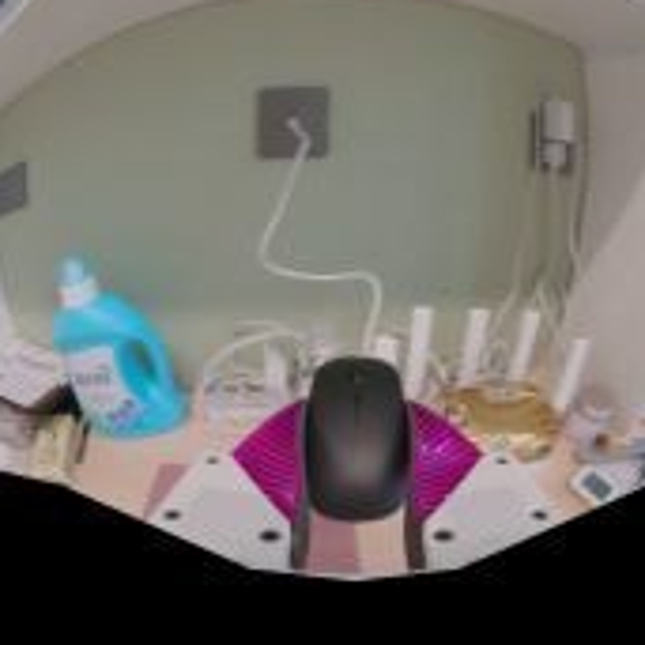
**depth from camera for the spot at column 160, row 58
[A] 291 mm
[B] 767 mm
[C] 179 mm
[D] 472 mm**
A

**Distance, the spot at column 394, row 326 to the spot at column 243, row 54?
[A] 59 mm
[B] 436 mm
[C] 115 mm
[D] 224 mm**
B

**Need the closer of the spot at column 160, row 458 and the spot at column 243, row 492 to the camera.
[A] the spot at column 243, row 492
[B] the spot at column 160, row 458**
A

**How far does the spot at column 420, row 250 lie from the point of view of this shot?
[A] 95 mm
[B] 430 mm
[C] 202 mm**
B

**The spot at column 269, row 277 or the spot at column 243, row 54, farther from camera?
[A] the spot at column 243, row 54
[B] the spot at column 269, row 277**
B

**How far does the spot at column 394, row 326 lie from the point of view of this shot?
[A] 1697 mm
[B] 3181 mm
[C] 905 mm
[D] 483 mm**
D

